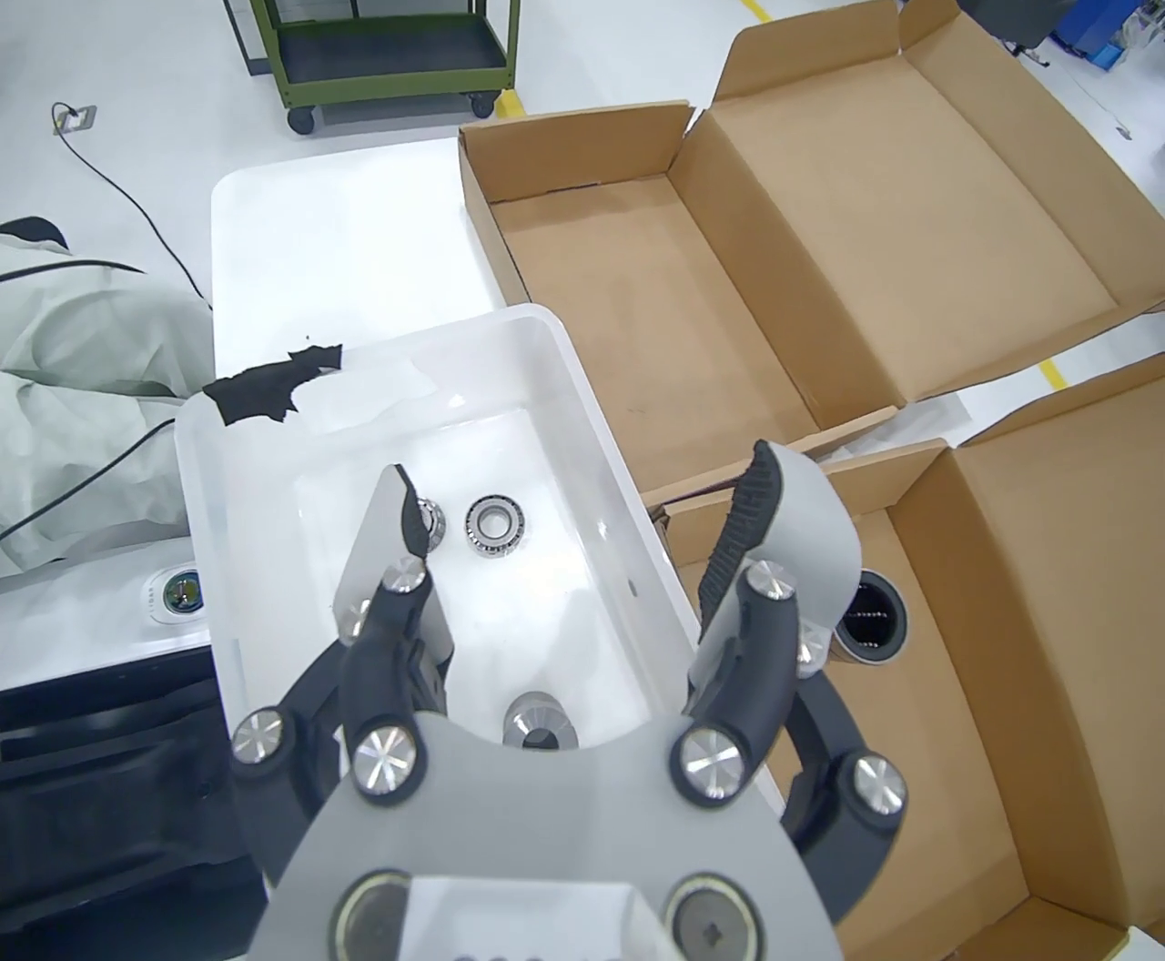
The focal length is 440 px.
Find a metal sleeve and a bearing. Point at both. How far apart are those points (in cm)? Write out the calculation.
Metal sleeve: pixel (541, 718), depth ≈ 21.2 cm
Bearing: pixel (493, 526), depth ≈ 28.5 cm
Offset across the image ≈ 9.2 cm
Depth offset = 28.5 − 21.2 = 7.3 cm
Distance = √(offset across the image² + depth offset²) = √(9.2² + 7.3²) = 11.7 cm
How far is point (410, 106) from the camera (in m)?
1.263
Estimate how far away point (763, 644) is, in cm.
7.2
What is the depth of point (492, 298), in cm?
35.2
